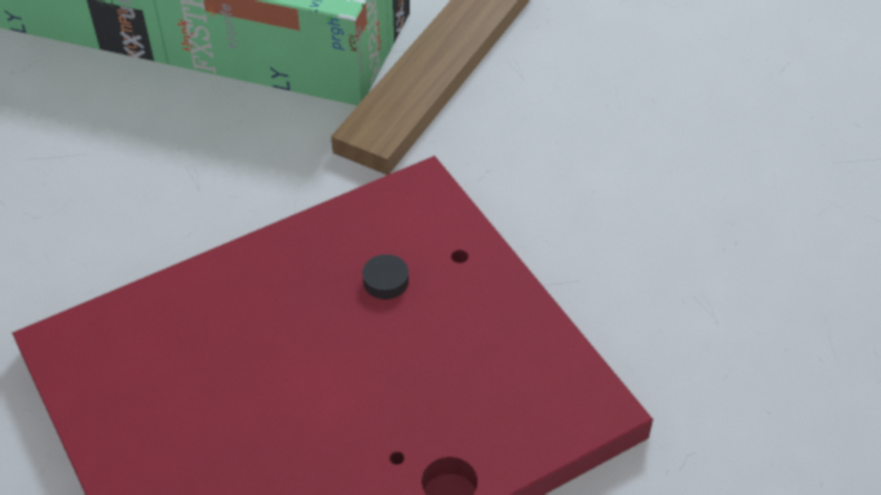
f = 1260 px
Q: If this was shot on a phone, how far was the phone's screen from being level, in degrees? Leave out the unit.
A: 41
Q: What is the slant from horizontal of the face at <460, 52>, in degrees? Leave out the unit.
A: 0
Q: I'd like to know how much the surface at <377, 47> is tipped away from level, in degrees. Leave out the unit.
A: 90
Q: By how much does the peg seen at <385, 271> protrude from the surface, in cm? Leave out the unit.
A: 0.6
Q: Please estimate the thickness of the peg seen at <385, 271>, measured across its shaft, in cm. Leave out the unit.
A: 1.9
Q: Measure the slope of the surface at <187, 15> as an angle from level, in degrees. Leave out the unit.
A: 90
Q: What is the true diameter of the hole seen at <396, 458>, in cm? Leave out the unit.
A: 0.6
